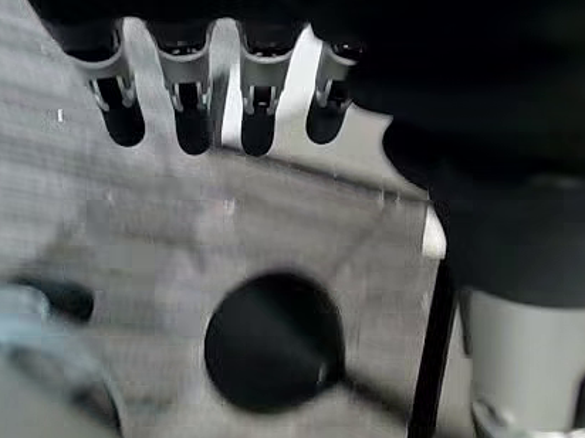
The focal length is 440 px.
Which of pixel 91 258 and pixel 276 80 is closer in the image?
pixel 276 80

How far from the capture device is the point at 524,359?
0.319 ft

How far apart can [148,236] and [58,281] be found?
0.126m

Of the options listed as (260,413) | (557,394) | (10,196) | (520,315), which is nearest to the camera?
(520,315)

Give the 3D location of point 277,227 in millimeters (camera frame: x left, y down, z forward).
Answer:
(24, 13, 679)

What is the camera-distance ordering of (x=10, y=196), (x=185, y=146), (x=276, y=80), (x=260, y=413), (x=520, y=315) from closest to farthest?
(x=520, y=315) → (x=276, y=80) → (x=185, y=146) → (x=10, y=196) → (x=260, y=413)

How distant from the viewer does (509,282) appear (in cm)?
7.8

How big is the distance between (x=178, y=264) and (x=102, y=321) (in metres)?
0.124

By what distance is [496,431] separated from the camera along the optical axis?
12.4 centimetres

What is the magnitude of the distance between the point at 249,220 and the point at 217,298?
0.124m

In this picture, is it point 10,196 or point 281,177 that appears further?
point 281,177

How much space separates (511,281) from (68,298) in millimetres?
557

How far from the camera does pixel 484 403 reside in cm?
11.7

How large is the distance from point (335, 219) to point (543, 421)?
612mm

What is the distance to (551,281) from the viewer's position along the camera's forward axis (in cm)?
7.5

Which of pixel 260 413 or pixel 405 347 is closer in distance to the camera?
pixel 260 413

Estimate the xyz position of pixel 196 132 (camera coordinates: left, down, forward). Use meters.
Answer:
(0.040, -0.036, 0.184)

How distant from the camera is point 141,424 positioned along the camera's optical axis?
0.586 meters

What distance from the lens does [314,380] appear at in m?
0.690

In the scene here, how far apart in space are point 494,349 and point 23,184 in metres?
0.569

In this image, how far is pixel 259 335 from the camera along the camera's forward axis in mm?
644

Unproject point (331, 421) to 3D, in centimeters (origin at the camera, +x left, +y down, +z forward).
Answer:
(-6.4, 33.9, 72.9)

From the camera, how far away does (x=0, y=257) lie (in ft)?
1.673
